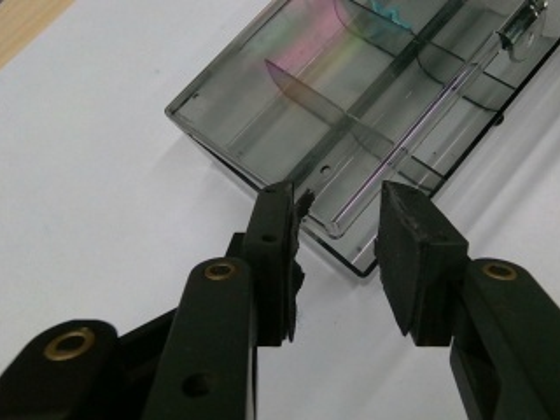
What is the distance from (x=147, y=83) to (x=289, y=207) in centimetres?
20.6

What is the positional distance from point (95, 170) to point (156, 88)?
0.067 meters

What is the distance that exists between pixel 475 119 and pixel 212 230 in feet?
0.518

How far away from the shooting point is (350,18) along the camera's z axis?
24.0cm

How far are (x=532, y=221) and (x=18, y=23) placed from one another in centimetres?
42.2

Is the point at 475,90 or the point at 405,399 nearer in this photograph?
the point at 405,399

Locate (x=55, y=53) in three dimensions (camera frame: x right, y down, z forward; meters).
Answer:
(-0.165, -0.115, 0.293)

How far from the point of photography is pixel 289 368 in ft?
0.600

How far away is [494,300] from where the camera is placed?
0.064m

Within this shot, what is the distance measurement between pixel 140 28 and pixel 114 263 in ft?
0.563

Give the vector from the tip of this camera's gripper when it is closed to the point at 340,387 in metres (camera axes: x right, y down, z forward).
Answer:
(0.009, 0.075, 0.063)

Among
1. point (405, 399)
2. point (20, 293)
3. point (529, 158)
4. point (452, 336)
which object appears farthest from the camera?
point (20, 293)

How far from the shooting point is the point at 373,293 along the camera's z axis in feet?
0.607

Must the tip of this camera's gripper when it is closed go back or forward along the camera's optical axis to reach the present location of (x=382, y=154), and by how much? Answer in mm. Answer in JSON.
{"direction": "forward", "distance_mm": 87}

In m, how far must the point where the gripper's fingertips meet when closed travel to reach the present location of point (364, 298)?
0.085

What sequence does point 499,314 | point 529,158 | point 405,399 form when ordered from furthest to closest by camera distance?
point 529,158 → point 405,399 → point 499,314

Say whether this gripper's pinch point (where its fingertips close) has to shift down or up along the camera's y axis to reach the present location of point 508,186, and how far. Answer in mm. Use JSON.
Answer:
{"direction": "up", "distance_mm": 20}

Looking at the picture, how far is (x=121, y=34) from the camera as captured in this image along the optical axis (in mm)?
284

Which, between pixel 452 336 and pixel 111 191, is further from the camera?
pixel 111 191

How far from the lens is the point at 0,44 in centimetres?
34.1

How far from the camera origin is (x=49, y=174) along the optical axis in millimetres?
256

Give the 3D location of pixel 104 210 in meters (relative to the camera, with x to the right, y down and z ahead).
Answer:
(-0.105, 0.001, 0.237)

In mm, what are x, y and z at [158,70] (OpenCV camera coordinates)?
(-82, -94, 265)

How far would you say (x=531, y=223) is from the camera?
17.8cm

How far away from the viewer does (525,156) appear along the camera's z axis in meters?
0.189

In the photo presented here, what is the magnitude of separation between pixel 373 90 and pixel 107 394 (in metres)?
0.201
